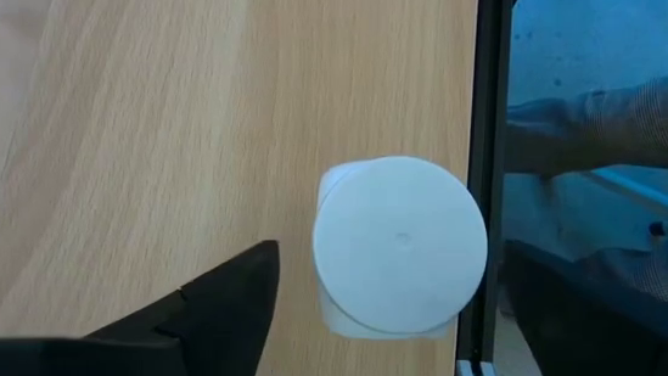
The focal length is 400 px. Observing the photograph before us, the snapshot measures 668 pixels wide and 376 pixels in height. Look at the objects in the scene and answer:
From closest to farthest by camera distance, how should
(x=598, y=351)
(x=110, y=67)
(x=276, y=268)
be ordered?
1. (x=598, y=351)
2. (x=276, y=268)
3. (x=110, y=67)

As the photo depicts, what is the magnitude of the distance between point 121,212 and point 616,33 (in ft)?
4.650

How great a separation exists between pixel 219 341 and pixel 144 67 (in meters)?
0.152

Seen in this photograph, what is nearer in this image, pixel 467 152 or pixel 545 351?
pixel 545 351

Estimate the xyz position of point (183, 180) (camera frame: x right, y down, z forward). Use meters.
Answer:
(-0.065, -0.003, 0.175)

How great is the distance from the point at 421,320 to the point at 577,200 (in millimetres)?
1029

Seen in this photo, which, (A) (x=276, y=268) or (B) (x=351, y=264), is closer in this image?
(B) (x=351, y=264)

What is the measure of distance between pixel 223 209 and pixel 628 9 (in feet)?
4.800

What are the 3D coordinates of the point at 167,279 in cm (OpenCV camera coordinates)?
(-6.9, 3.8, 16.7)

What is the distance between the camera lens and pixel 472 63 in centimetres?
19.0

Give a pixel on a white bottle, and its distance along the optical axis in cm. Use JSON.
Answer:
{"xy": [399, 246], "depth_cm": 8.4}

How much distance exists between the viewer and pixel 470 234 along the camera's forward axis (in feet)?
0.286

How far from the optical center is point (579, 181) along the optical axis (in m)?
0.941

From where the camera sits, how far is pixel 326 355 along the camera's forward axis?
0.538 ft

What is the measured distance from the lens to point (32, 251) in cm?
16.6

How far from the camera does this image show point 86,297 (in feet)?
0.538

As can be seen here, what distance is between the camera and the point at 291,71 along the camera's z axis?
0.186 m

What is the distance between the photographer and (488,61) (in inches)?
8.38
